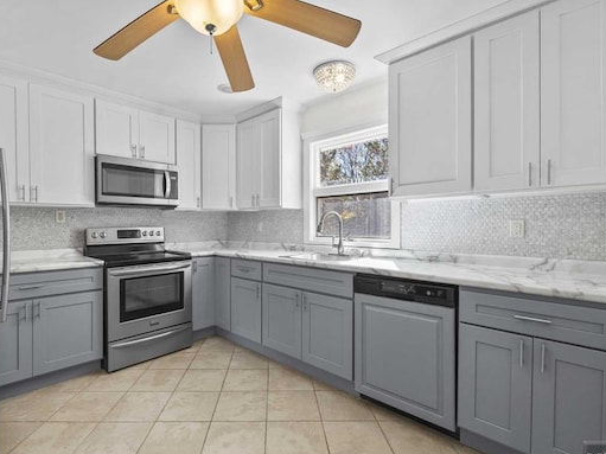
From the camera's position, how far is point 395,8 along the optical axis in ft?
6.21

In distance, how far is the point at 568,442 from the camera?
152 centimetres

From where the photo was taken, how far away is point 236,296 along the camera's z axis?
316cm

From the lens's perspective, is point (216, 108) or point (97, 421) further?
point (216, 108)

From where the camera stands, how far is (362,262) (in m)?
2.52

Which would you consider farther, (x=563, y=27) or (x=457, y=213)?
(x=457, y=213)

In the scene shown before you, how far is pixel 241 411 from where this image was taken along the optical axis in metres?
2.09

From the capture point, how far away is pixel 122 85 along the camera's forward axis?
9.07 feet

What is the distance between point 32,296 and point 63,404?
756 mm

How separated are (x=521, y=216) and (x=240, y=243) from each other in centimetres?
285

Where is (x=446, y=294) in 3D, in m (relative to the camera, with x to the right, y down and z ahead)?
(0.76, 0.36, 1.87)

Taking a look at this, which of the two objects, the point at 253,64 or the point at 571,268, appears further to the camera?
the point at 253,64

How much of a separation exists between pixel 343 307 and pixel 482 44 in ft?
5.87

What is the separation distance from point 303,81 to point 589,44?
1788 millimetres

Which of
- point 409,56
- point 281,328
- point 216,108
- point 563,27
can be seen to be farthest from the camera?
point 216,108

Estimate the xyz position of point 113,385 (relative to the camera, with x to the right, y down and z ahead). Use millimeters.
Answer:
(-1391, 1159, 2365)

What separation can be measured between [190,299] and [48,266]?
3.94ft

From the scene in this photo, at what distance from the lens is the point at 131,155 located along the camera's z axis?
3041mm

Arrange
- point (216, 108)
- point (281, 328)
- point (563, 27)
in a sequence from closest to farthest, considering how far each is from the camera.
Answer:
point (563, 27) < point (281, 328) < point (216, 108)

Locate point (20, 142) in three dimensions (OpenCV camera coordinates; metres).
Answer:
(-2.14, -0.64, 2.38)

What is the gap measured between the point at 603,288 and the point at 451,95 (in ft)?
4.16

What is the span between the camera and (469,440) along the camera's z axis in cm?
184

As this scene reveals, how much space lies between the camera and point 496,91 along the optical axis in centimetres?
195
